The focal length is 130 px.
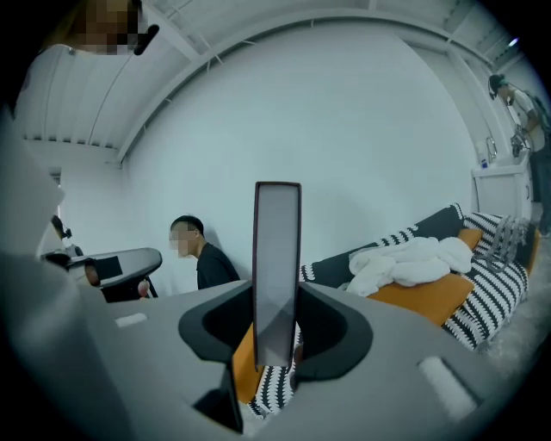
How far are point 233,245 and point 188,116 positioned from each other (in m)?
1.237

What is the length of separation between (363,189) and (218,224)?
37.90 inches

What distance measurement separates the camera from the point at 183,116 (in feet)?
2.945

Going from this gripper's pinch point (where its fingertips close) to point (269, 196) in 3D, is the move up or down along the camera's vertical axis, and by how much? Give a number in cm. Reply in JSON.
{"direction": "up", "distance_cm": 7.0}

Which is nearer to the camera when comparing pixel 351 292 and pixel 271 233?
pixel 271 233

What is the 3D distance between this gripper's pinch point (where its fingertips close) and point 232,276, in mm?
695

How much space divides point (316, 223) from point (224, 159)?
29.32 inches

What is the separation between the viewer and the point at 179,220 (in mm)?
716

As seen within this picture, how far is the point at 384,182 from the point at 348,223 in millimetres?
326

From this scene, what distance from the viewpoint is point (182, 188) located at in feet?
3.119

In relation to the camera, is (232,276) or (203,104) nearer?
(232,276)

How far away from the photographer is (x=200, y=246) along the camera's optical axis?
72.4 centimetres

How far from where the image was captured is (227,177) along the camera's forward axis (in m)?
0.839

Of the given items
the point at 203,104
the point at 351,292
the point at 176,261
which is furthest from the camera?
the point at 176,261

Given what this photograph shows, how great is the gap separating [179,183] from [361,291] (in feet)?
4.751

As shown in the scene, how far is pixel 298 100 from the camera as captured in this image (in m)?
0.679

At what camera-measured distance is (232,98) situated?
2.542ft

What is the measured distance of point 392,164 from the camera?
60.0cm

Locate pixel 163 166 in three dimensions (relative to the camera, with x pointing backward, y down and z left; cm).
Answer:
(-100.4, -51.1, 114.9)

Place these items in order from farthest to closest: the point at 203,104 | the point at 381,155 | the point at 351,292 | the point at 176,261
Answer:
1. the point at 176,261
2. the point at 203,104
3. the point at 381,155
4. the point at 351,292

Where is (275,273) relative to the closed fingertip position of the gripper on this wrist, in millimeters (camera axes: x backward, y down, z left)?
(9, -10, -4)

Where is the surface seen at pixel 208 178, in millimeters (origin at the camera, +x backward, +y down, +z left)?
(-877, -290, 515)

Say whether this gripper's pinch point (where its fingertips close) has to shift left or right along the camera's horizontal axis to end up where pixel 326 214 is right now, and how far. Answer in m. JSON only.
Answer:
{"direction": "right", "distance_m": 0.276}

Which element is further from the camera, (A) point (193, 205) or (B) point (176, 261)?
(B) point (176, 261)

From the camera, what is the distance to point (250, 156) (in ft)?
2.584

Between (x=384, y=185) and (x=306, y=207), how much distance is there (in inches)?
18.91

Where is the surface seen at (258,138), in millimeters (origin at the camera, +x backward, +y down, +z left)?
(-765, -514, 131)
